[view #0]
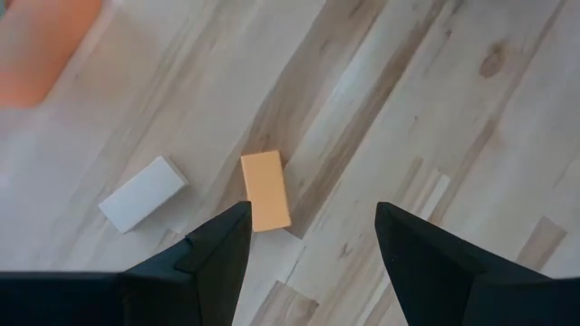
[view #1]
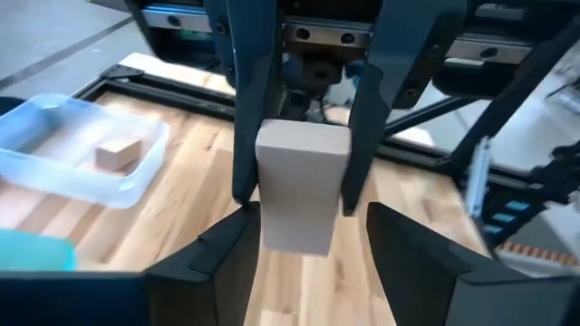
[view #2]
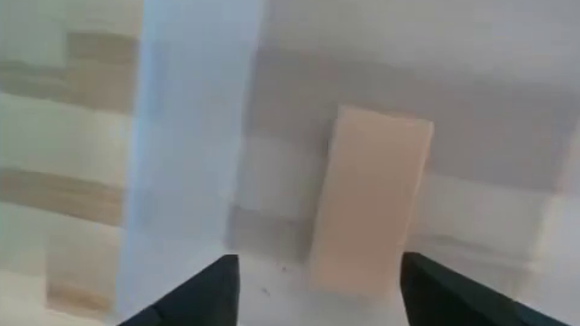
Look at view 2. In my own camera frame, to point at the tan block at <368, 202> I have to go up.
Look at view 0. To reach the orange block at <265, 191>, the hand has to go left.
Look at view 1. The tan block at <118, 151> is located 38cm from the end effector's fingertips.
